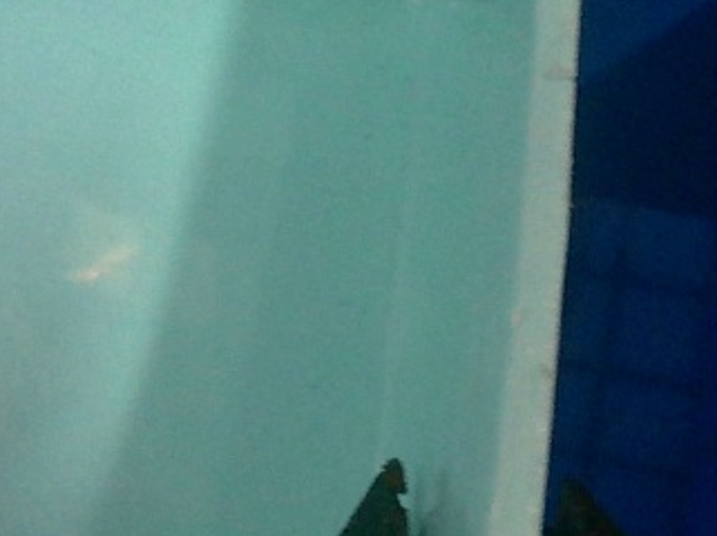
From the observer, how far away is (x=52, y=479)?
0.163m

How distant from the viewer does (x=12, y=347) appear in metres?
0.171

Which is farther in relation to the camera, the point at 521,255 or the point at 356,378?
the point at 356,378

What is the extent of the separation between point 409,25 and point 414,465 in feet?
0.351

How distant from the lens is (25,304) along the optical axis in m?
0.173

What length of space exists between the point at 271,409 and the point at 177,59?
75 millimetres

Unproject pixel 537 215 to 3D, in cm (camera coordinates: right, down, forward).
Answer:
(1.5, -0.4, 7.3)

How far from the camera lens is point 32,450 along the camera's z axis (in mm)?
165

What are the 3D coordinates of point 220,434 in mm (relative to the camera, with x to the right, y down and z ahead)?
(-25, 31, 165)

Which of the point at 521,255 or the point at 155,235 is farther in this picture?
the point at 155,235

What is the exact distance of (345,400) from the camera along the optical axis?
0.164 meters

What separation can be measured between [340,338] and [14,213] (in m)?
0.069

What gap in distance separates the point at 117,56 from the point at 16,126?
2.4cm

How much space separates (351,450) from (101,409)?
47 mm

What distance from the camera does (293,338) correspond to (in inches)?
6.72

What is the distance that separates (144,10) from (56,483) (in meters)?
0.097

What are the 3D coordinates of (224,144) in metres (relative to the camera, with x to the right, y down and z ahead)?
(-0.027, -0.025, 0.182)

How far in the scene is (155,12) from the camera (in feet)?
0.623

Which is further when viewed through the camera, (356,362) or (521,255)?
(356,362)

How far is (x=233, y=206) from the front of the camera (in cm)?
17.8

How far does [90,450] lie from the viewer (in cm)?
16.5
